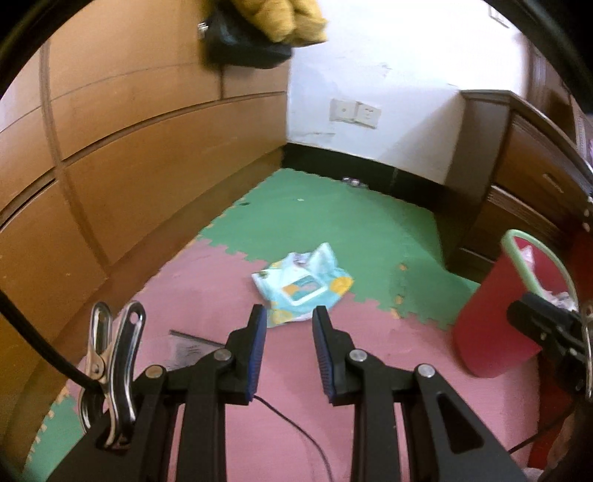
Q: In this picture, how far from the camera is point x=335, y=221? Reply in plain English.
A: Measured from the camera, point x=335, y=221 is 0.680 m away.
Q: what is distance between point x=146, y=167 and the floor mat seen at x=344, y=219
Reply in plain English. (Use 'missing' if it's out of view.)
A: From point x=146, y=167 to the floor mat seen at x=344, y=219 it is 0.567 m.
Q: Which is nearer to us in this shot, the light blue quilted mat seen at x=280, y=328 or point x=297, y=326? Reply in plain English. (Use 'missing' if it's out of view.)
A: missing
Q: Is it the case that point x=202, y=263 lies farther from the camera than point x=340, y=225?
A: Nope
